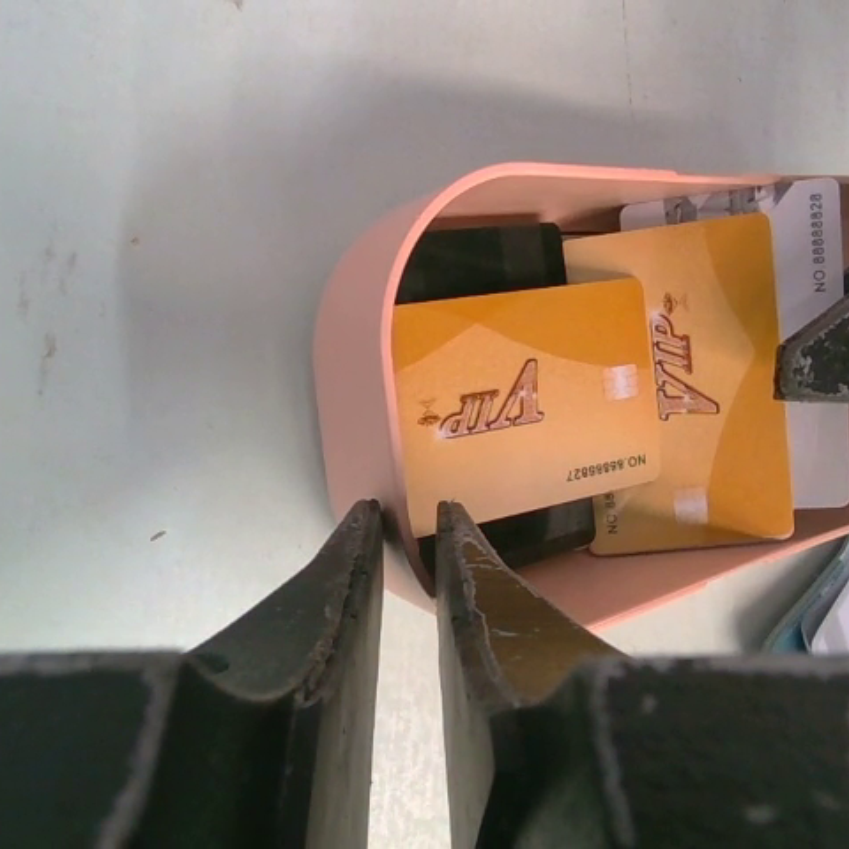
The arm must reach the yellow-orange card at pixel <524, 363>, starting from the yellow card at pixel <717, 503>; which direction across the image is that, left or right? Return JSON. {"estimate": "left"}
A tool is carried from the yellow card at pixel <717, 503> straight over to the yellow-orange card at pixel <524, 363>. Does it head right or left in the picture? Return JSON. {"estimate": "left"}
